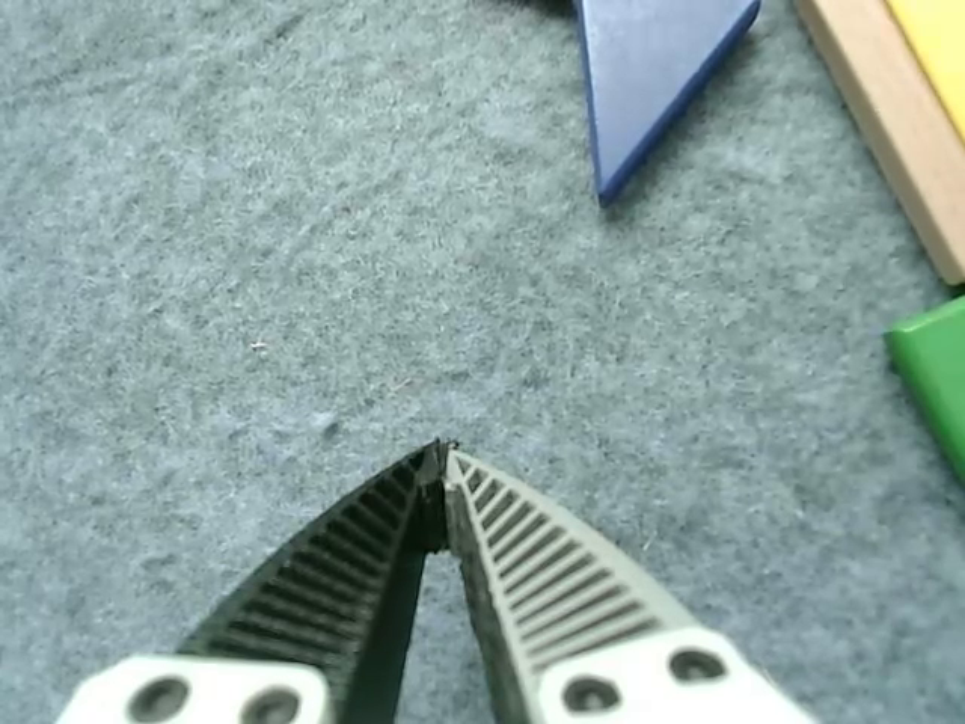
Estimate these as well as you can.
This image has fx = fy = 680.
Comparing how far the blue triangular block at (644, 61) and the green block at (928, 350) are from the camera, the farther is the blue triangular block.
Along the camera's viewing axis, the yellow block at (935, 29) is 12.0 centimetres out.
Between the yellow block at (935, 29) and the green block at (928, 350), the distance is 5.7 centimetres.
